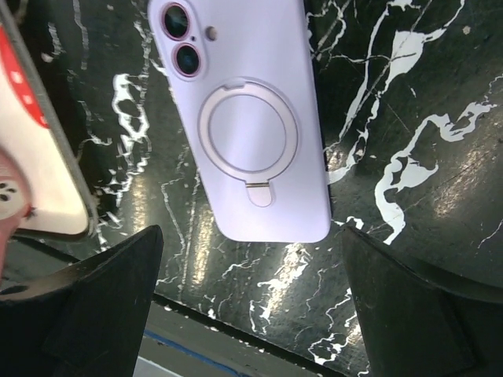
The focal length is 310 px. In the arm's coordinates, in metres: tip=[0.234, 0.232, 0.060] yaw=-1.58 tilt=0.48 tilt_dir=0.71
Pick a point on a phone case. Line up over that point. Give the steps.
Phone case: at (64, 214)
Spot straight below the gripper: (272, 194)
Gap right in the picture ≈ -0.188 m
Gap up in the picture ≈ -0.056 m
Picture right, in the arm's axes = (cos(yaw), sin(yaw)) = (cos(-1.58), sin(-1.58)) = (-0.009, -1.000)
Picture up, in the arm's axes = (-sin(yaw), cos(yaw)) = (1.000, -0.009)
Move = gap right × picture right + gap up × picture up = -0.188 × (-0.009, -1.000) + (-0.056) × (1.000, -0.009) = (-0.054, 0.189) m
Goal = tip + move = (0.234, 0.232) + (-0.054, 0.189) = (0.180, 0.421) m
Distance to move = √((-0.054)² + 0.189²) = 0.197 m
Lined up to begin with (within 0.02 m)? 0.197 ≥ 0.02, so no
